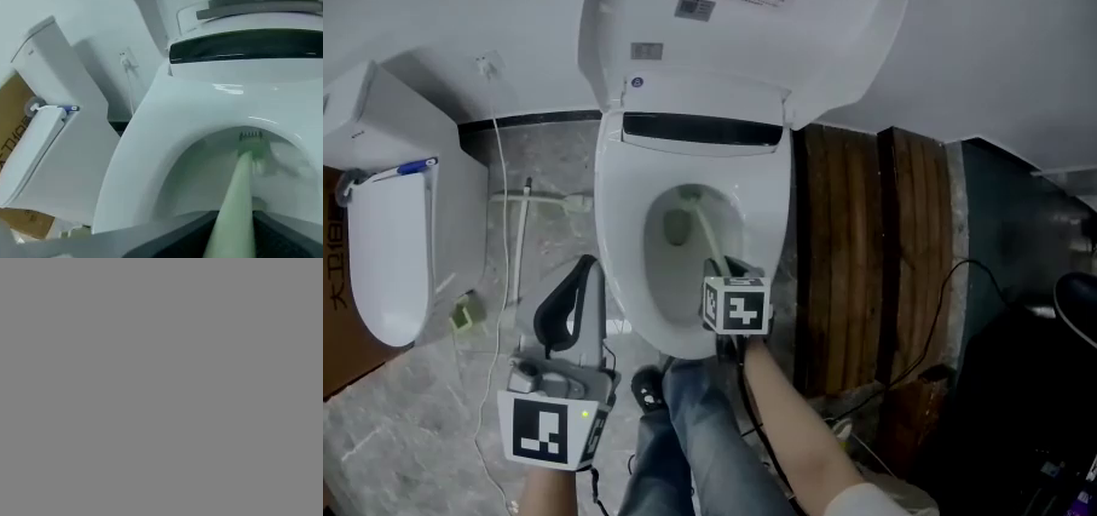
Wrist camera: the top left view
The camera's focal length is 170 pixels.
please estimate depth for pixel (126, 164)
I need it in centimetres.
24.3 centimetres
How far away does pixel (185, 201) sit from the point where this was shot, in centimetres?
32.7 centimetres
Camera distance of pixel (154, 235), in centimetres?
7.7 centimetres
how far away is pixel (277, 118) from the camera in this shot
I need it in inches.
6.9 inches
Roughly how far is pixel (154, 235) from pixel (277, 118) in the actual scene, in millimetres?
189 millimetres
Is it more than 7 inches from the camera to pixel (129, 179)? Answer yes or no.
yes
